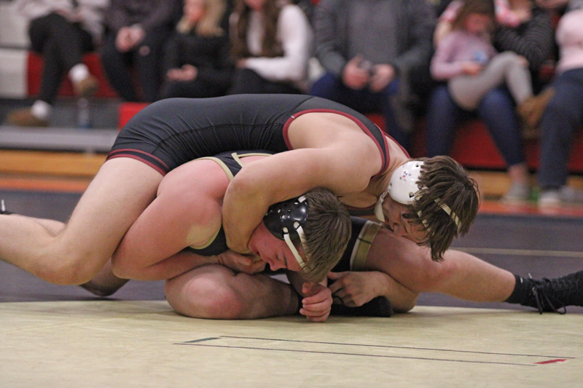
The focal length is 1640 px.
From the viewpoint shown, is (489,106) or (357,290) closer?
(357,290)

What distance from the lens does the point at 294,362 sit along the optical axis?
3.39m

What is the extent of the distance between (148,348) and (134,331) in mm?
422

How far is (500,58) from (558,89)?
0.52 metres

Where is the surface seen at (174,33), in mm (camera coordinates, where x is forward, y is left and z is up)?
(12805, 916, 1261)

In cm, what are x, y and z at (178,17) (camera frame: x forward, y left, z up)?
(1310, 91, 142)

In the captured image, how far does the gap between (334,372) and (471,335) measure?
112cm

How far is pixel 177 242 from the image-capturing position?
4.46 m

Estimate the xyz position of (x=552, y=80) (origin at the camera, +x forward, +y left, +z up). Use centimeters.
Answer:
(1092, -174, 76)

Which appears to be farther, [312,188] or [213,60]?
[213,60]

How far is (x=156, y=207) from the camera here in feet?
14.6

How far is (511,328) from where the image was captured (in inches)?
179

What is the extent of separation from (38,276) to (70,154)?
878cm

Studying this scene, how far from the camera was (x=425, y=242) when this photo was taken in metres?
4.50

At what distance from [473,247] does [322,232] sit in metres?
3.57

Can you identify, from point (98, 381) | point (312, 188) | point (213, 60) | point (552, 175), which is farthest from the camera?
point (213, 60)

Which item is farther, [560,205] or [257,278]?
[560,205]

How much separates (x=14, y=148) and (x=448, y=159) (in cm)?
975

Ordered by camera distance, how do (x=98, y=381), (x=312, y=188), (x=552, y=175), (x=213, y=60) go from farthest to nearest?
(x=213, y=60) → (x=552, y=175) → (x=312, y=188) → (x=98, y=381)

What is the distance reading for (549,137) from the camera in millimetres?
10375

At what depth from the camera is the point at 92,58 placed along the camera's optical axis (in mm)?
13945

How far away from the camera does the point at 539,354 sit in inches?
149

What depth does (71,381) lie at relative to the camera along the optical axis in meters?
2.97
